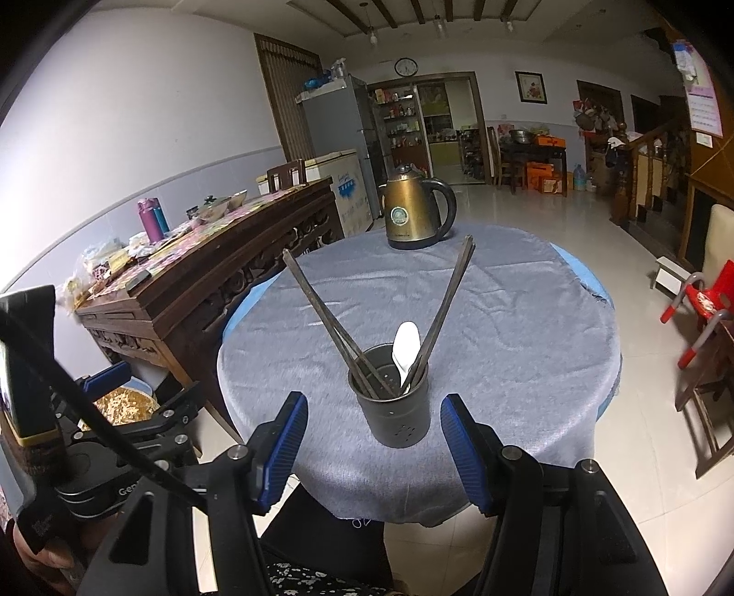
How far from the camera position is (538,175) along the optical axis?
319.0 centimetres

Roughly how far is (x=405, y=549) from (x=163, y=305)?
0.884 meters

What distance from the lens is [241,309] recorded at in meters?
0.656

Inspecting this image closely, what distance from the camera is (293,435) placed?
0.102m

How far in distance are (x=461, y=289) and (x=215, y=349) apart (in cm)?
57.9

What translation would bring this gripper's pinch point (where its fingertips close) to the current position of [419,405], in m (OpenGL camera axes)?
(0.046, -0.045, -0.139)

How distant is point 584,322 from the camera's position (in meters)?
0.384

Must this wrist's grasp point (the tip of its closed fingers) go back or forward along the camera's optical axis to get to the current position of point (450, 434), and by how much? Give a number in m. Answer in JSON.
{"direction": "back", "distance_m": 0.019}

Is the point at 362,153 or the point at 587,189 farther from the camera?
the point at 587,189

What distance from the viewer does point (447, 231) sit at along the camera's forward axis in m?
0.727

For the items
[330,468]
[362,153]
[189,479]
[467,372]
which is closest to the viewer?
[189,479]

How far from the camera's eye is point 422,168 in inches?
164.00

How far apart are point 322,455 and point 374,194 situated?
9.878 ft

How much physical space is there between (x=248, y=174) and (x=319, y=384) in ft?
7.124

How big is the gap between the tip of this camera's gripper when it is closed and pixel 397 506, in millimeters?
212

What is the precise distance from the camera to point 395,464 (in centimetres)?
28.7

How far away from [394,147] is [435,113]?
1.012m

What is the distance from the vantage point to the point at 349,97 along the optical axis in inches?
89.60

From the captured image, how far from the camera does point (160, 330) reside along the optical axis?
45.7cm

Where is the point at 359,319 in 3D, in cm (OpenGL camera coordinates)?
(-2.4, 0.8, -52.8)

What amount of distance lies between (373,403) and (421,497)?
12.6 centimetres

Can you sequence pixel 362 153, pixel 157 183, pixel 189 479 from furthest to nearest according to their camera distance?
pixel 362 153 → pixel 157 183 → pixel 189 479

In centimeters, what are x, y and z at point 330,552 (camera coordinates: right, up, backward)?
(-5.3, -29.4, -27.0)

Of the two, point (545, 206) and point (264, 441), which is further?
point (545, 206)

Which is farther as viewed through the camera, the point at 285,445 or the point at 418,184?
the point at 418,184

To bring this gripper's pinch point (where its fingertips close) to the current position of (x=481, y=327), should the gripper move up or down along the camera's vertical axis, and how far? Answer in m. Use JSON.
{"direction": "up", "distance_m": 0.030}

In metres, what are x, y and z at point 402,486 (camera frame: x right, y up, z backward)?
(0.032, -0.175, -0.266)
